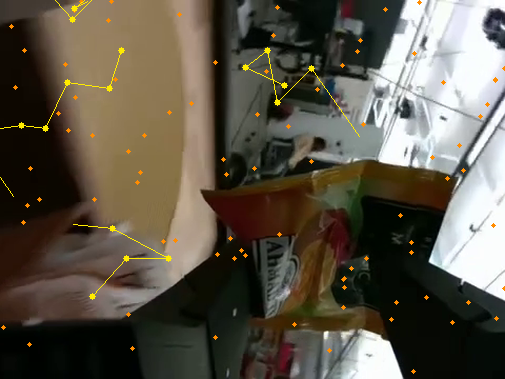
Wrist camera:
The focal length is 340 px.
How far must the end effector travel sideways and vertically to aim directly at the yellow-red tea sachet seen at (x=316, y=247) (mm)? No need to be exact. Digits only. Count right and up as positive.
(-1, 6)

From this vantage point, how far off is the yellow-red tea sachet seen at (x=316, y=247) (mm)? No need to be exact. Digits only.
99

